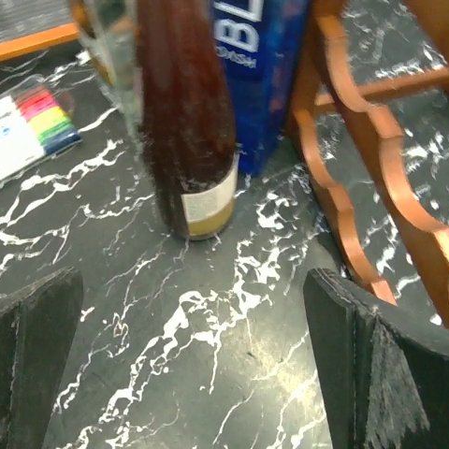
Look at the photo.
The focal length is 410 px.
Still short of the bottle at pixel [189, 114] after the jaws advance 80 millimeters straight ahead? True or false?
true

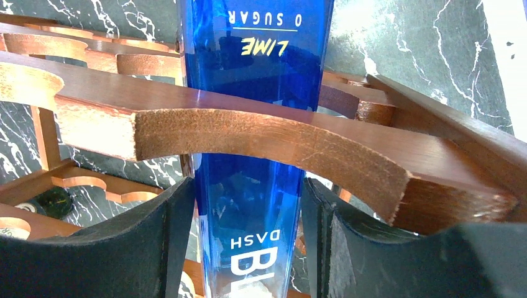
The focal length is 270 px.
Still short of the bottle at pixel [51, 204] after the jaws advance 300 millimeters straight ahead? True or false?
false

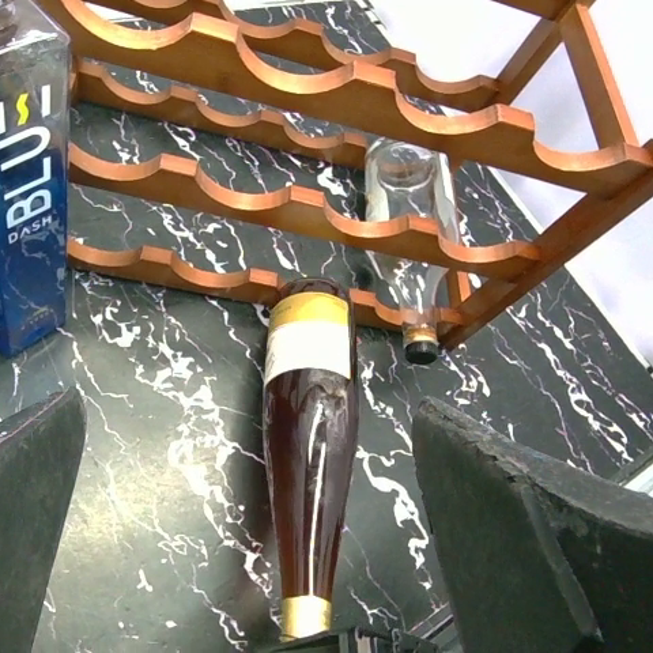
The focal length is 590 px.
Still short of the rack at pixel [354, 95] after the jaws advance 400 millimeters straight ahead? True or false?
false

